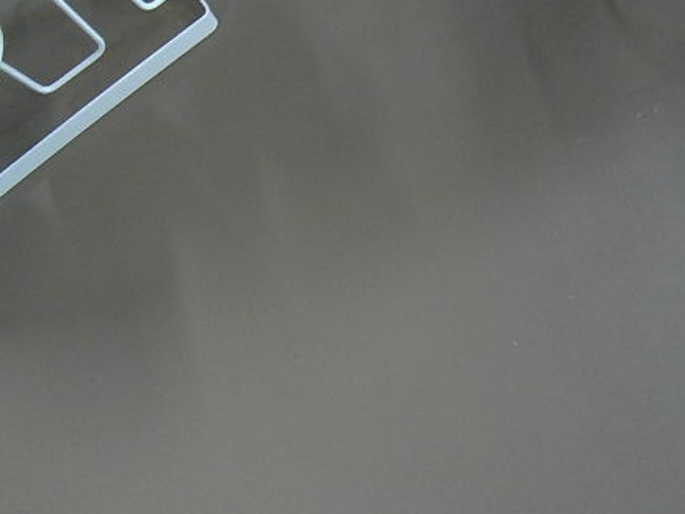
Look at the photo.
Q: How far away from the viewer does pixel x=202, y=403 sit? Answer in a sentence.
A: Pixel x=202, y=403 sits 36.8 cm from the camera.
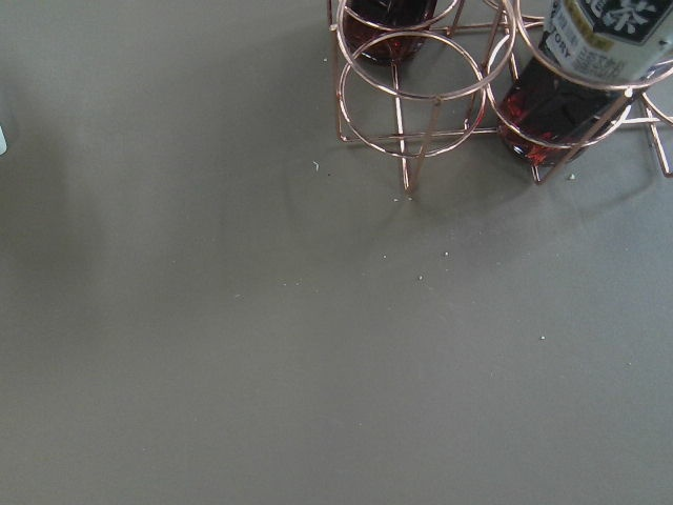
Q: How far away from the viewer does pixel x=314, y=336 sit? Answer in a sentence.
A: Pixel x=314, y=336 sits 31.4 cm from the camera.
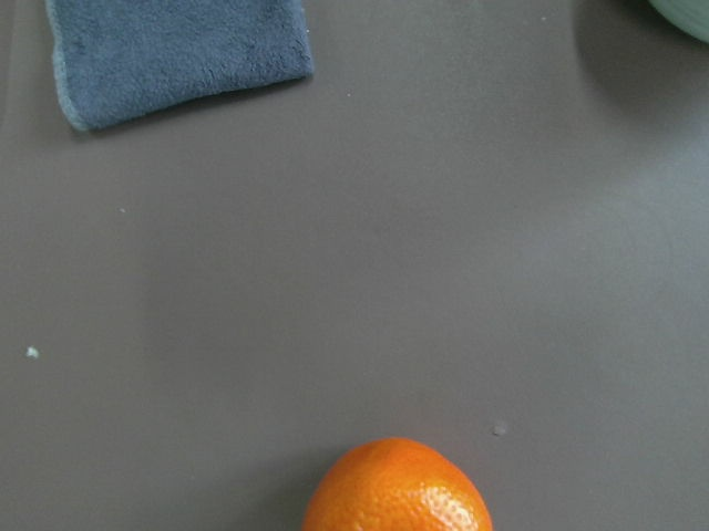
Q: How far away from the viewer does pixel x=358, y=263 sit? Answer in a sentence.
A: Pixel x=358, y=263 sits 24.5 cm from the camera.
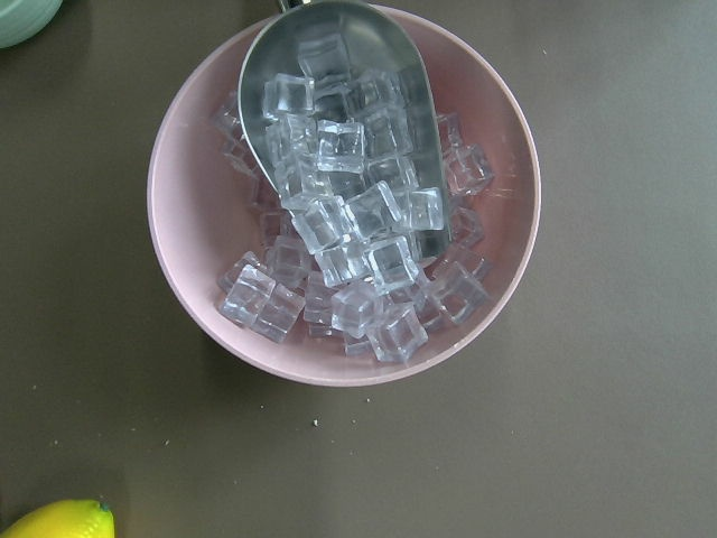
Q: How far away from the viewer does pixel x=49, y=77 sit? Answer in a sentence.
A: Pixel x=49, y=77 sits 37.6 cm from the camera.
